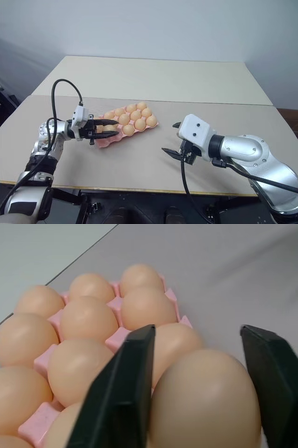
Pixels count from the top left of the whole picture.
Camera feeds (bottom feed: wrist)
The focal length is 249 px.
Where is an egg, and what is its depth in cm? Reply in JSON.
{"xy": [205, 407], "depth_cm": 7.0}
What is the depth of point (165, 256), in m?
0.32
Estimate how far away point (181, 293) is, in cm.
24.9
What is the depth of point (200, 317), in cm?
21.8
